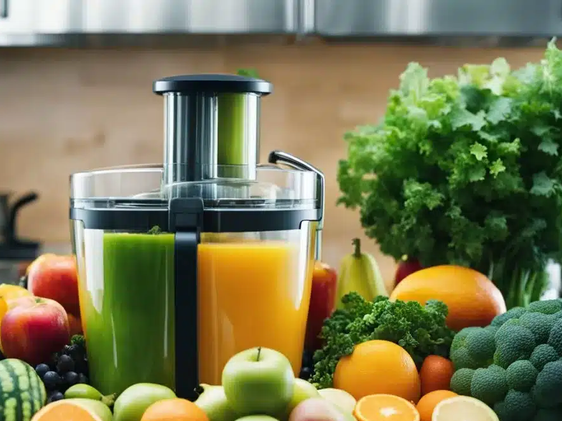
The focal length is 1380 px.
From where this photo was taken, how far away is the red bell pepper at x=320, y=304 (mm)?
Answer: 1666 mm
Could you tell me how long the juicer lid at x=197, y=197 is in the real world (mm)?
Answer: 270 mm
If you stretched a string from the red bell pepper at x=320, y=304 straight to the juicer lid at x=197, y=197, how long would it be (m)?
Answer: 0.290 m
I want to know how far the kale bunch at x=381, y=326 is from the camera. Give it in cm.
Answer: 149.3 cm
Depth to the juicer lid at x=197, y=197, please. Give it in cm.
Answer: 144.5 cm
